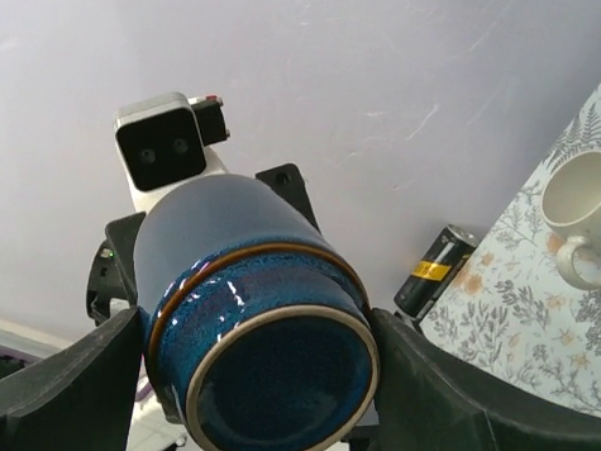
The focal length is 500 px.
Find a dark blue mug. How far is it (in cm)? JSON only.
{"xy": [262, 352], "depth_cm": 11.0}
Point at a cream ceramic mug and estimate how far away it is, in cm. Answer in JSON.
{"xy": [585, 190], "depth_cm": 45.3}
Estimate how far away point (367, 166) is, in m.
0.687
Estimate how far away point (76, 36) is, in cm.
60.7
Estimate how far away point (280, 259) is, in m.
0.121
